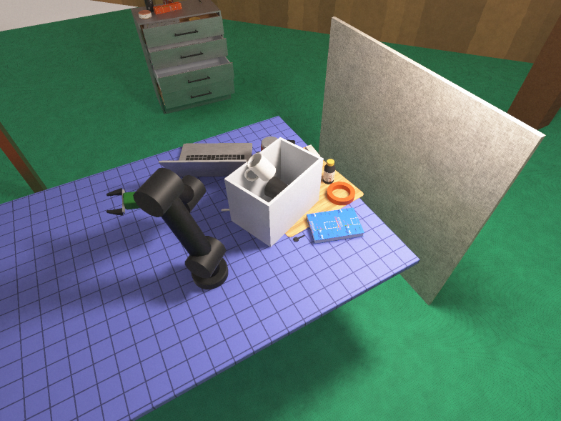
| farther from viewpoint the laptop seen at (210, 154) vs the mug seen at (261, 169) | the laptop |
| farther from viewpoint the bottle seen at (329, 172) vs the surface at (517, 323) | the surface at (517, 323) |
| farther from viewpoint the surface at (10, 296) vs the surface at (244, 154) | the surface at (244, 154) |
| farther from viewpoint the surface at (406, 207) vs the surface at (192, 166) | the surface at (406, 207) |
